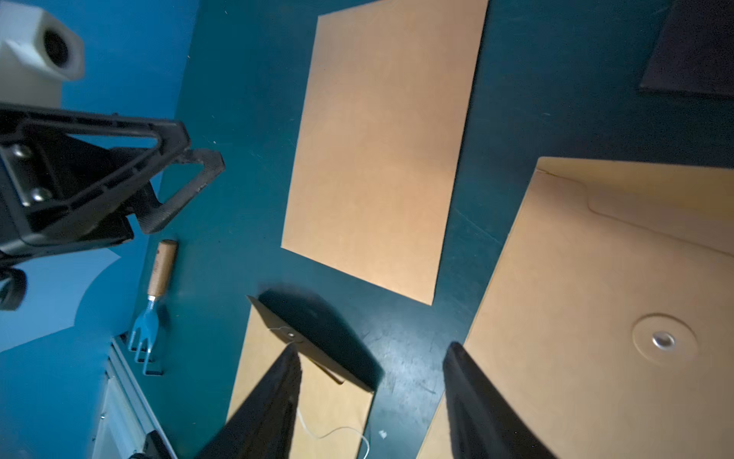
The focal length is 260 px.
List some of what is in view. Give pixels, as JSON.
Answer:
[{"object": "loose string", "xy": [343, 427]}]

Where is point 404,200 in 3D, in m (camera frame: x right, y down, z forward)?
(0.031, -0.011, 0.215)

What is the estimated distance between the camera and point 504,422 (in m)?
0.064

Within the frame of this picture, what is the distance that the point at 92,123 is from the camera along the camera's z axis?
13.4cm

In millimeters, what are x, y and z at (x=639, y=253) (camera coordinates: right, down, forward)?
(147, 20, 139)

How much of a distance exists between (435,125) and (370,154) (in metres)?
0.061

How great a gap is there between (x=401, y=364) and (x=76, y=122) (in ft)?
0.807

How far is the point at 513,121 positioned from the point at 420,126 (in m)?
0.067

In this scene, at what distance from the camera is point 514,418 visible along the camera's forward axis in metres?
0.065

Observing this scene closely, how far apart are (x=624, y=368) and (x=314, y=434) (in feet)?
0.817

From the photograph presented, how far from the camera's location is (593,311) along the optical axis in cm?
14.8

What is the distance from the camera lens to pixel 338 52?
0.263 meters

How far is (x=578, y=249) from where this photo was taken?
0.153 meters

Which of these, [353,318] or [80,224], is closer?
[80,224]

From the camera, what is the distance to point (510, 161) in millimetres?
177

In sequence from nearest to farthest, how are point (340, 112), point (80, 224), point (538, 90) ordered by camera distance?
1. point (80, 224)
2. point (538, 90)
3. point (340, 112)

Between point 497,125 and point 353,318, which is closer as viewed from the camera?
point 497,125

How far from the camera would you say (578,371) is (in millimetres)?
150
